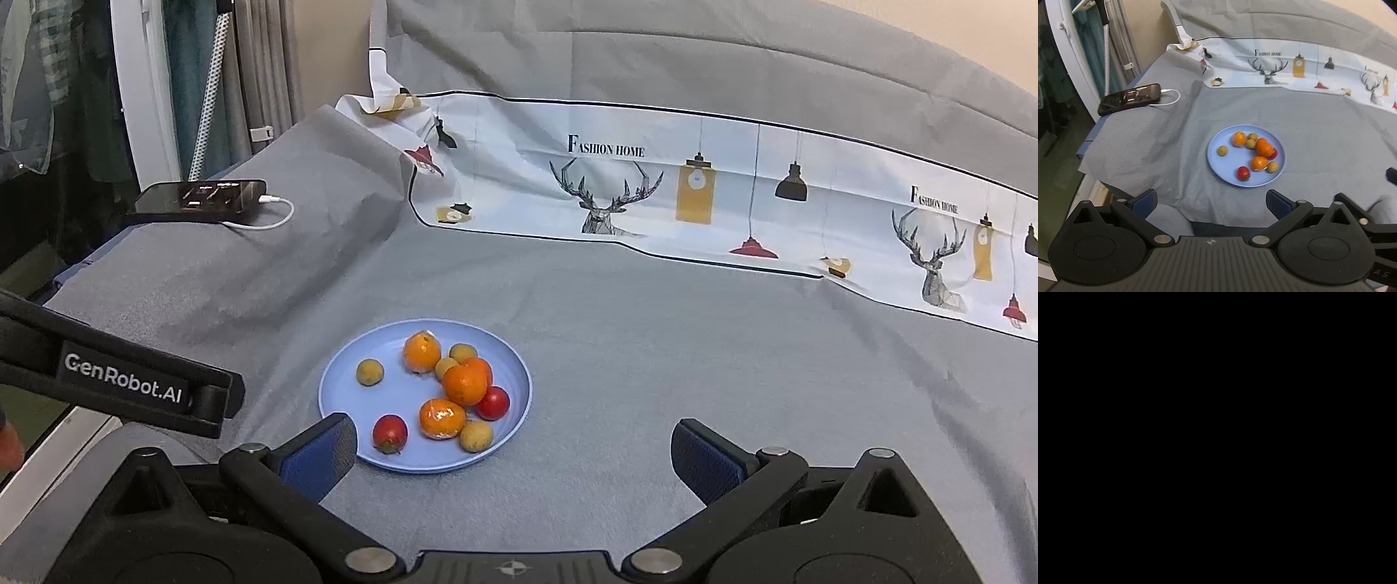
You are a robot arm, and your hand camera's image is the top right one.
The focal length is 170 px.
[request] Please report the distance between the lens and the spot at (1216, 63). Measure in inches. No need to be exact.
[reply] Approximately 27 in.
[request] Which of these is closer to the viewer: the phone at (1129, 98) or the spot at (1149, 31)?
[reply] The phone at (1129, 98).
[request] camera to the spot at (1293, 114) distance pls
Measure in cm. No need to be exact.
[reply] Approximately 52 cm.
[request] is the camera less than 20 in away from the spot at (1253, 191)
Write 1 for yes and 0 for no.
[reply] 1
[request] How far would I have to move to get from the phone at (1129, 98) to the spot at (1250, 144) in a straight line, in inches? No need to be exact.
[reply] Approximately 13 in.
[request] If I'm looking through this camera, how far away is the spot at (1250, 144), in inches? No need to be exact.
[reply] Approximately 17 in.
